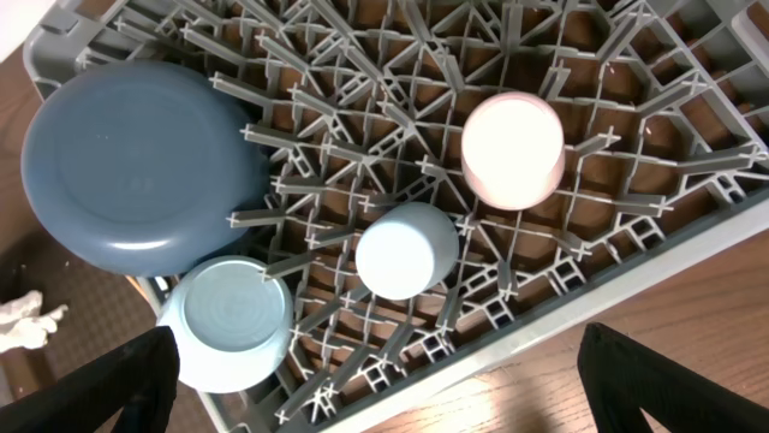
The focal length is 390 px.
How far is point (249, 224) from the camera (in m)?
0.34
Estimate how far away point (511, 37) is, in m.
0.31
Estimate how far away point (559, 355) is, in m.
0.34
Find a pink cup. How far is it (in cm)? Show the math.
Position in the image: (513, 155)
Opposite edges: (462, 151), (564, 151)
Apparent size = 564 − 462 = 102 px
Actual size ≈ 5.8 cm
Depth = focal length × actual size ÷ apparent size = 390 × 5.8 ÷ 102 = 22.2 cm
